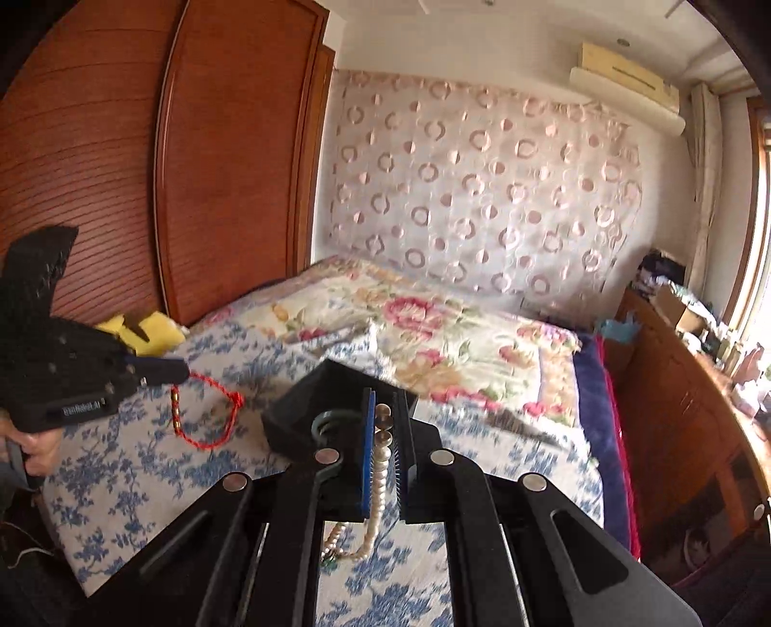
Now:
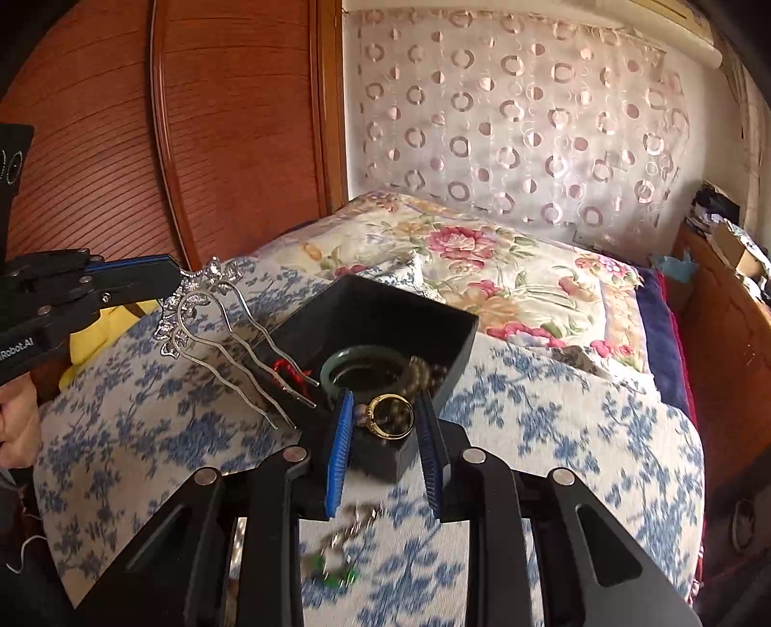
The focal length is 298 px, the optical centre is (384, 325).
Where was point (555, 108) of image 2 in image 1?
[514, 183]
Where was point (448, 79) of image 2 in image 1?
[419, 149]
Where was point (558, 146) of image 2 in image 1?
[513, 219]
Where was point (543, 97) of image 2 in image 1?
[504, 172]
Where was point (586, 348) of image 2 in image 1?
[517, 410]
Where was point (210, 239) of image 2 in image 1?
[188, 286]
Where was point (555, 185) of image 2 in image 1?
[507, 256]
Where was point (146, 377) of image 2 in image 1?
[162, 418]
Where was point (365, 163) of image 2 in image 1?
[330, 222]
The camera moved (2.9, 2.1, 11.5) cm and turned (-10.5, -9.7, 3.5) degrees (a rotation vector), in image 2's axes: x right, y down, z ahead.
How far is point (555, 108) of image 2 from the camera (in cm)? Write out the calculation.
Match in image 1: (514, 183)
Lens distortion: too large to triangulate
Estimated depth ≈ 118.8 cm
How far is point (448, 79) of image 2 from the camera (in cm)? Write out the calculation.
Match in image 1: (419, 149)
Lens distortion: too large to triangulate
Estimated depth ≈ 137.5 cm
